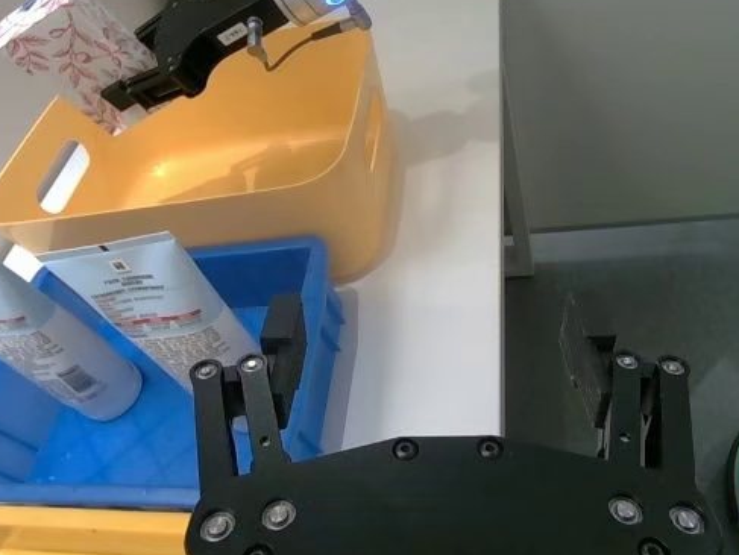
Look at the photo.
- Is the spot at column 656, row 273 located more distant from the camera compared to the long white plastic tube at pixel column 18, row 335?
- yep
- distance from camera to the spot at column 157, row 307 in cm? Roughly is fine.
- I'd estimate 34 cm.
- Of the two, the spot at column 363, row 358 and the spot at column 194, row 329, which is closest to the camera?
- The nearer one is the spot at column 194, row 329.
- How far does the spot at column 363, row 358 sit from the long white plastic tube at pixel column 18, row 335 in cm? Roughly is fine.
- ~24 cm
